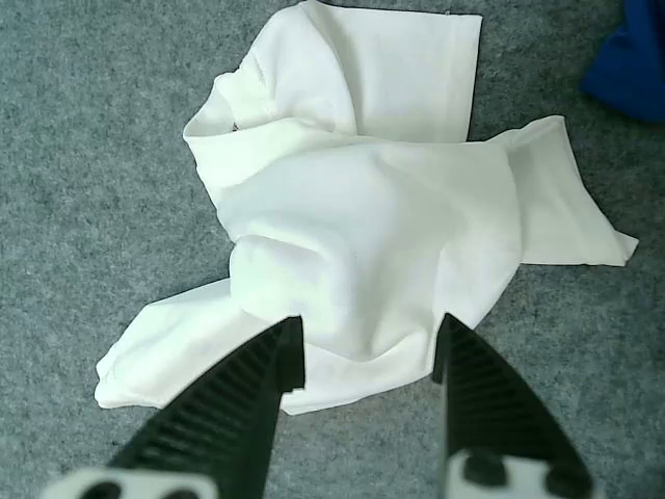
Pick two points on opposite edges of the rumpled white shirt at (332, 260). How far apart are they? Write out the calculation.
Physical span ≈ 18.6 cm
Endpoints: (228, 73), (403, 385)
Apparent span = √((403 - 228)² + (385 - 73)²) = 358 px
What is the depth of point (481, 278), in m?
0.22
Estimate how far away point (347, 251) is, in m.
0.19
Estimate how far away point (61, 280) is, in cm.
30.6
